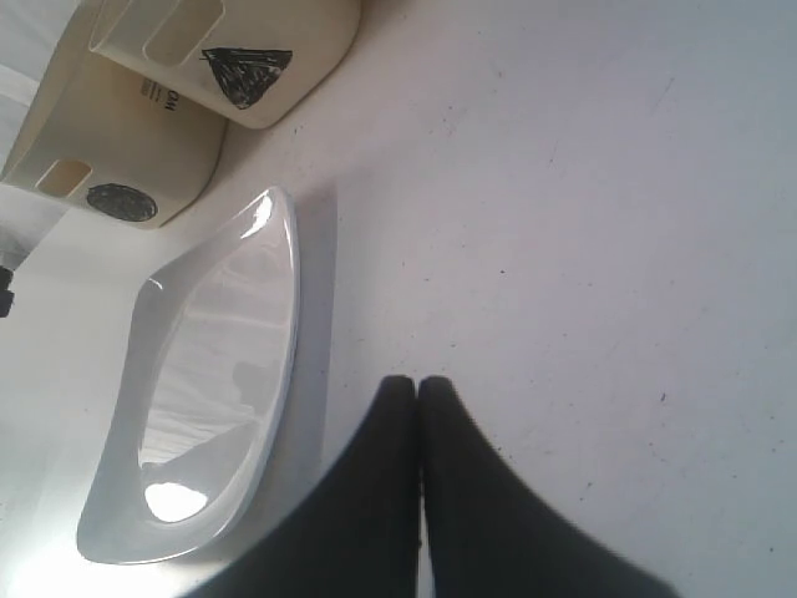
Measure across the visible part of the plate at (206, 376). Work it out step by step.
Real size ≈ 24.8 cm
Opposite edges: (156, 560), (247, 206)
Size in the image = √((247 − 156)² + (560 − 206)²) = 366 px
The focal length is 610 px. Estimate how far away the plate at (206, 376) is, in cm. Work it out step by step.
Distance from the camera = focal length × real size ÷ size in the image = 610 × 24.8 ÷ 366 = 41.3 cm
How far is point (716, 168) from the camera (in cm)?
22.6
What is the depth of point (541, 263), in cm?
26.4
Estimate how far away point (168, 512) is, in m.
0.381
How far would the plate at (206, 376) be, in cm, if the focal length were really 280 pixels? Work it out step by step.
Distance from the camera = focal length × real size ÷ size in the image = 280 × 24.8 ÷ 366 = 19.0 cm
